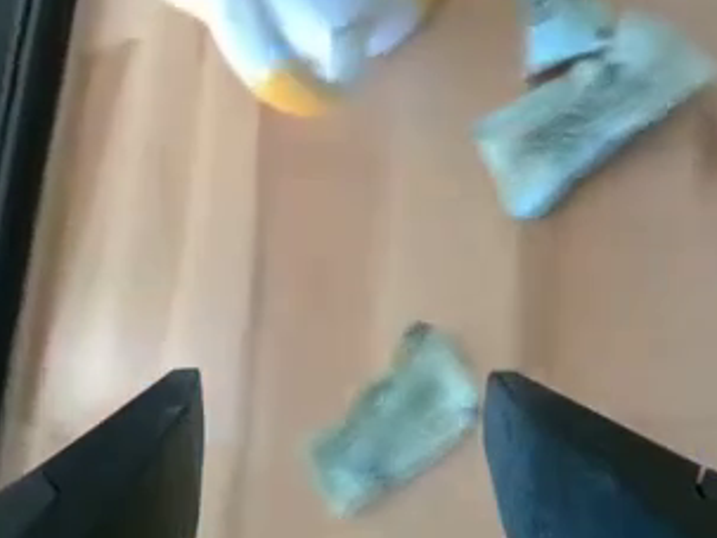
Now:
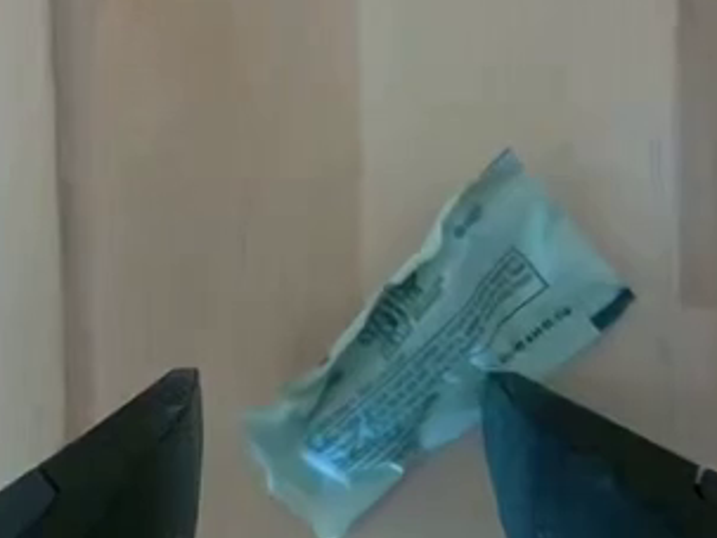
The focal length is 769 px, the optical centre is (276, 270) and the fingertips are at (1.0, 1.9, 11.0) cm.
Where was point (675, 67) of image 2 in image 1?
[514, 288]
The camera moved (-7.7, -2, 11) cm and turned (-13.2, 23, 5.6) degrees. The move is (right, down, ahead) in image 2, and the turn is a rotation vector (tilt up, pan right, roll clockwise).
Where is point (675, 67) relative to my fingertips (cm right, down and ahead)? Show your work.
Same point in image 1: (514, 288)
Lens distortion: small
Without the rotation = (514, 288) rotated by (13.2, -23, -5.6) degrees = (191, 101)
Shift in x = 191 - 675 = -484 px
Pixels from centre = 191 - 276 = -85 px
Depth = (focal length * move right - pixels from centre * move ahead) / shift = (769 * (-7.7) - (-85) * 11) / (-484) = (-5921.3 - (-935)) / (-484) = -4986.3 / (-484) = 10.3 cm
Right of the camera = (x - centre x) * depth / focal length = (675 - 276) * 10.3 / 769 = 5.3 cm
Down from the camera = (y - centre y) * depth / focal length = (67 - 270) * 10.3 / 769 = -2.7 cm
From the fingertips = (right, down, depth) - fingertips = (5.3, -2.7, 10.3) - (1.0, 1.9, 11.0) = (4.3, -4.6, -0.7) cm
Between the fingers? no
